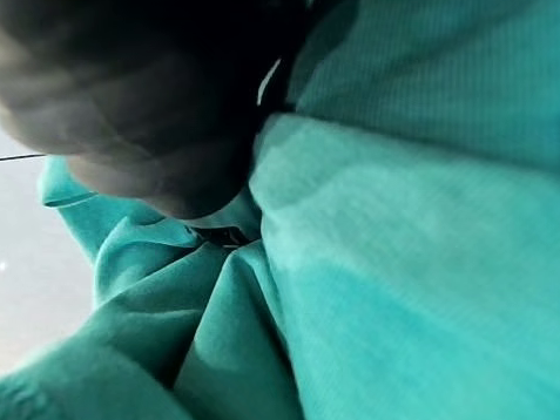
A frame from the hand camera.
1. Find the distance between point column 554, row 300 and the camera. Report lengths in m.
Maybe 0.069 m.
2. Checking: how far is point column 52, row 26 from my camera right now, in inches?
The camera is 2.3 in from point column 52, row 26.
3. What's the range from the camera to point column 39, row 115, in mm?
Looks like 71 mm.
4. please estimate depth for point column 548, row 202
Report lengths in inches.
Point column 548, row 202 sits about 2.7 in away.
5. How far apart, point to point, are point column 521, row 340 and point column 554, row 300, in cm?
It's about 0.9 cm.
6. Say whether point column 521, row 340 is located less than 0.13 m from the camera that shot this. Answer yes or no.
yes
